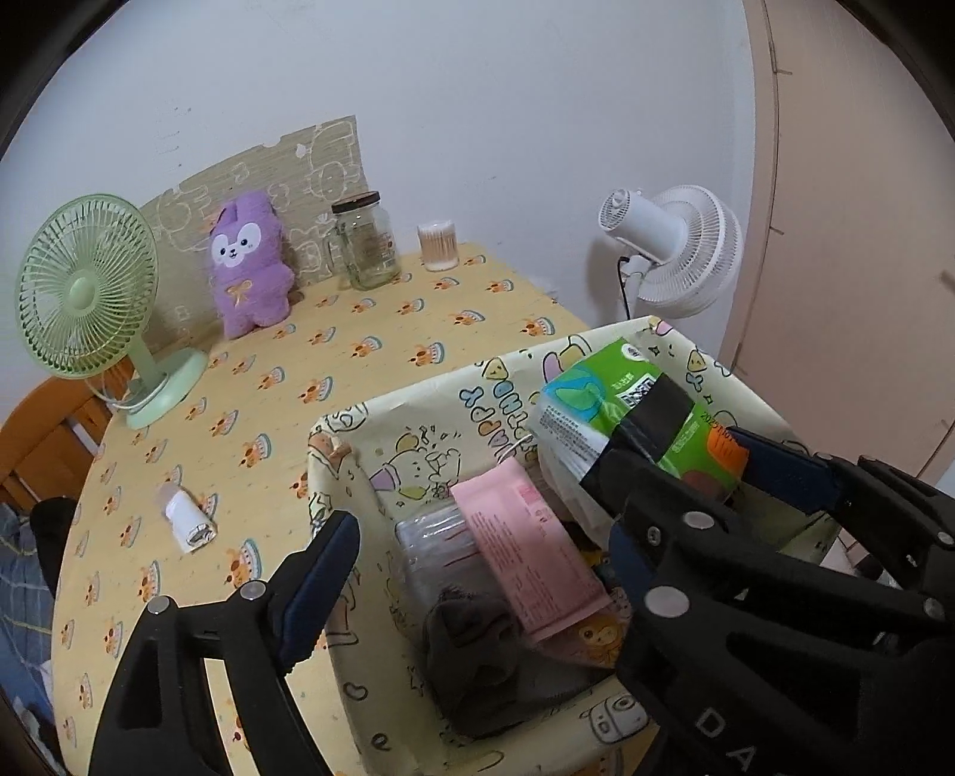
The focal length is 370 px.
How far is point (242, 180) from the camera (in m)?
0.40
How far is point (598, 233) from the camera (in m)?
0.71
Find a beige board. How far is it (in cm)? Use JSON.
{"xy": [313, 168], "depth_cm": 44.6}
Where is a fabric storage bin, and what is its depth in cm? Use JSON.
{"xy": [393, 453], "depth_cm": 17.5}
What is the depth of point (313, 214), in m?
0.50
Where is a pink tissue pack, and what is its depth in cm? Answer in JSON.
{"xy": [538, 567], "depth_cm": 15.4}
